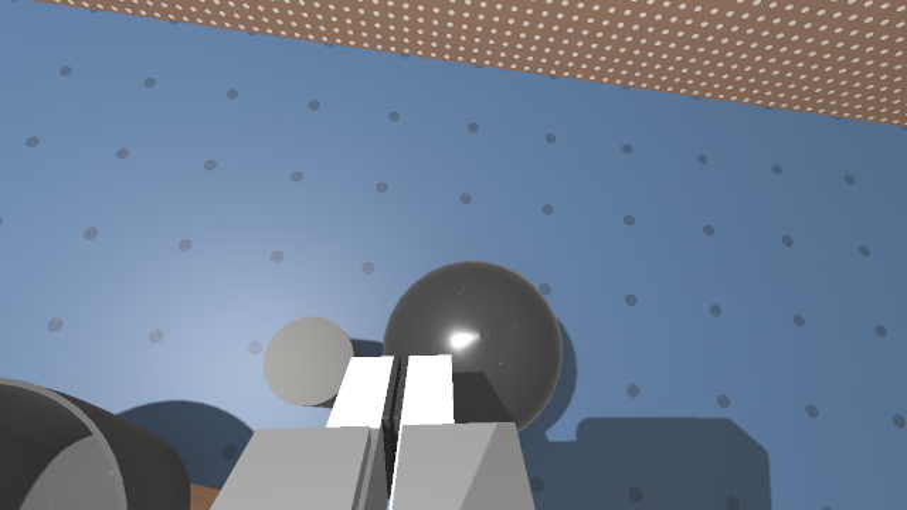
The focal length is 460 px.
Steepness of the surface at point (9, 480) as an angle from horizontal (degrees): 76
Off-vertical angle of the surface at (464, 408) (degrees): 47
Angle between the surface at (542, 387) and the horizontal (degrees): 52
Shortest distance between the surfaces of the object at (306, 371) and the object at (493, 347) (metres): 0.009
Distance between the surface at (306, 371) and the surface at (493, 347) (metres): 0.064
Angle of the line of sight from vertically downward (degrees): 19
